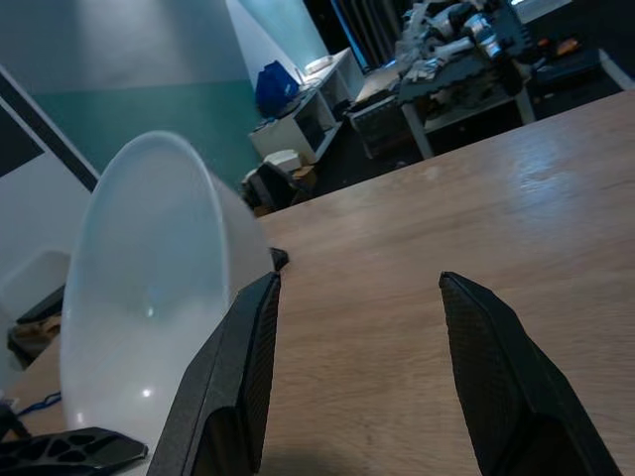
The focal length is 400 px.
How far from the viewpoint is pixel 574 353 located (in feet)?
0.678

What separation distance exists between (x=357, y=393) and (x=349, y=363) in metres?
0.027

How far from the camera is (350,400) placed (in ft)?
0.852

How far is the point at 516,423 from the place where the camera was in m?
0.066

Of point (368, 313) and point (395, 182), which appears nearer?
point (368, 313)

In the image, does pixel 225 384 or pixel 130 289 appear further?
pixel 130 289

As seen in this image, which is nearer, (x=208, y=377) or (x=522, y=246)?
(x=208, y=377)

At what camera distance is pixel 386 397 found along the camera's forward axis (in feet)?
0.809

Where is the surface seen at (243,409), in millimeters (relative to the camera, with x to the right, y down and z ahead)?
(-12, 28, 64)

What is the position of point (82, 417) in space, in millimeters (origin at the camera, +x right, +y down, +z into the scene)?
(-127, 100, 219)

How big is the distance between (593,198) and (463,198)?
0.340ft

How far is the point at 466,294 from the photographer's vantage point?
0.090 meters

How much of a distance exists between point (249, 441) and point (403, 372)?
0.669 feet

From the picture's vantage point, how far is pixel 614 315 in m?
0.211

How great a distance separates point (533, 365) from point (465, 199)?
311mm

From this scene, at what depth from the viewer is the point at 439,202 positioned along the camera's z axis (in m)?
0.382

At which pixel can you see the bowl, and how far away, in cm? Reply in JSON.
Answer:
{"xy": [149, 298], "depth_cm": 24.4}

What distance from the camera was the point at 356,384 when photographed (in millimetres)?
267
